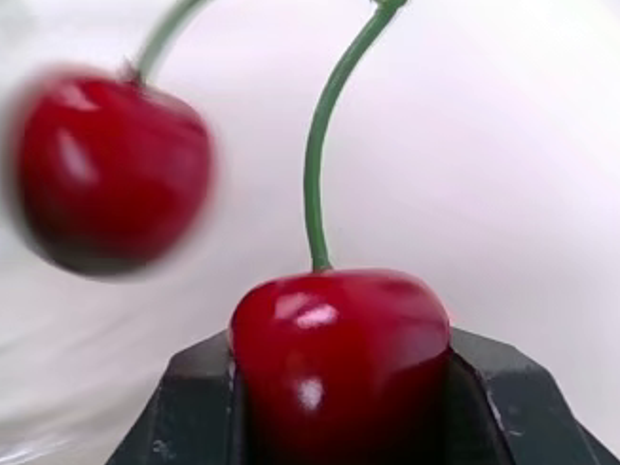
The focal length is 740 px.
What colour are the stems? Green.
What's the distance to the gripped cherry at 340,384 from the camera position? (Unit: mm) 78 mm
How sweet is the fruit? Can't tell from a photo.
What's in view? Two cherries with stems, dark gripper fingers, a pale background.
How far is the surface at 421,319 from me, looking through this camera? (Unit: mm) 84 mm
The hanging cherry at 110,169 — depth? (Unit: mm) 96 mm
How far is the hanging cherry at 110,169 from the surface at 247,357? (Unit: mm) 33 mm
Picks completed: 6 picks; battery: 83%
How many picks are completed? 6 picks have been completed.
